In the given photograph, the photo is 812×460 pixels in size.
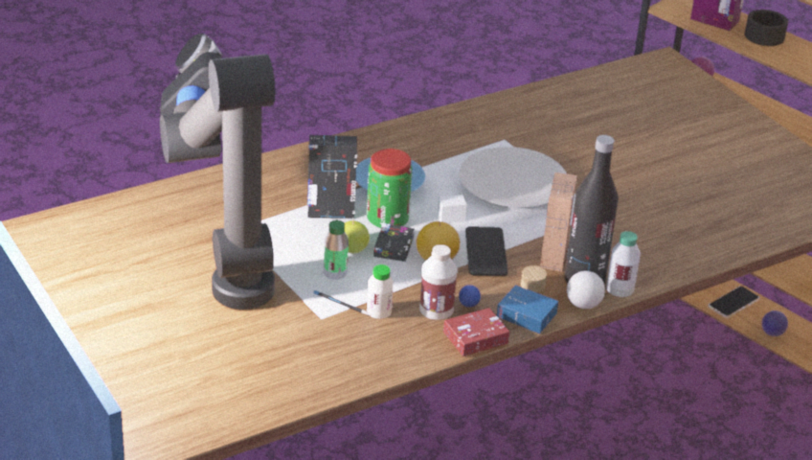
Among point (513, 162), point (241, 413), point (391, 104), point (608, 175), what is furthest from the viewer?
point (391, 104)

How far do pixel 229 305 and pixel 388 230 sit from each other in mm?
359

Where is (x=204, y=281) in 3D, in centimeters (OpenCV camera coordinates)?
(-36.1, 9.2, 284.7)

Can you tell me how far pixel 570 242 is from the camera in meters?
2.856

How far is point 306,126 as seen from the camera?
15.769 feet

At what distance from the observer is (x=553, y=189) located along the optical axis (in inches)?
112.69

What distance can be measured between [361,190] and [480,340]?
527mm

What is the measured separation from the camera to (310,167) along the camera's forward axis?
116.35 inches

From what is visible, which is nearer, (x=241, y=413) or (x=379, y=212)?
(x=241, y=413)

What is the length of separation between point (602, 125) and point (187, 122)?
1023mm

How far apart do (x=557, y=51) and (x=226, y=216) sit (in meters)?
2.748

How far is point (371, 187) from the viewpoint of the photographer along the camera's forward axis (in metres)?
2.967

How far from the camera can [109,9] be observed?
534.9 centimetres

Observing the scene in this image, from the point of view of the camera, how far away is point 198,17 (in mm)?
5332

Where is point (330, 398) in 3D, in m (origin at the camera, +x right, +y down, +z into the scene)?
(-0.123, 0.276, 2.608)

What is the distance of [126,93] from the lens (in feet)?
16.099

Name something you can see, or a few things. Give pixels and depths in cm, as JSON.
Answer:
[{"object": "bottle", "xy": [594, 217], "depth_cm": 278.6}, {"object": "block", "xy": [452, 208], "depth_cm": 301.6}]

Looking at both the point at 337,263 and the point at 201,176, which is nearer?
the point at 337,263
